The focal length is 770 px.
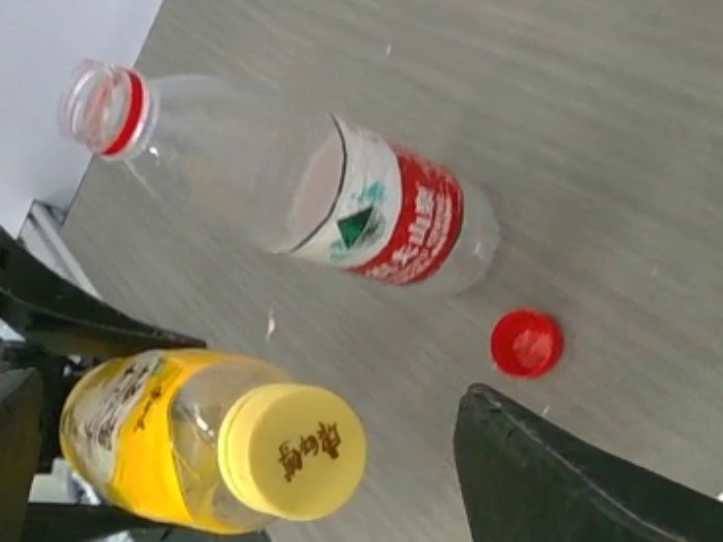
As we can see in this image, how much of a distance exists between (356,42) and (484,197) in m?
0.163

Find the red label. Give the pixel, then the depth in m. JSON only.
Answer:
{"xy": [374, 205], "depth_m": 0.320}

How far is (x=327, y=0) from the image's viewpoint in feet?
1.725

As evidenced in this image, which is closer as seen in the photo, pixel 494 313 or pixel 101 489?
pixel 101 489

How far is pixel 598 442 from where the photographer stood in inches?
13.73

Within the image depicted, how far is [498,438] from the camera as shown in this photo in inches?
4.93

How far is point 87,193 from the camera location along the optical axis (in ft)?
2.298

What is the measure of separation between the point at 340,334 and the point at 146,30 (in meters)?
0.409

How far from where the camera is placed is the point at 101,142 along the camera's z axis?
0.254 m

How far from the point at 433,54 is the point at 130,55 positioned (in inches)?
15.80

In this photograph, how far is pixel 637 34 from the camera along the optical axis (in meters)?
0.377

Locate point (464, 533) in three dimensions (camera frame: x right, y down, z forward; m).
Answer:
(0.050, 0.128, 0.380)

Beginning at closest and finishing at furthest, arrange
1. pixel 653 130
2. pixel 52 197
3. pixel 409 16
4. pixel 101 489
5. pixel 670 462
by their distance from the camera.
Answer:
pixel 101 489, pixel 670 462, pixel 653 130, pixel 409 16, pixel 52 197

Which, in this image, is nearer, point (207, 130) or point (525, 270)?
point (207, 130)

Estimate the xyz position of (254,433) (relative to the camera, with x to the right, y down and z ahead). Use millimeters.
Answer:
(-23, 35, 166)

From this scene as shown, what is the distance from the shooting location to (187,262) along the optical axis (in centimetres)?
57.2

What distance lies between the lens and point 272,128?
11.29 inches

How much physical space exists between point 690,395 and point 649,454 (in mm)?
30
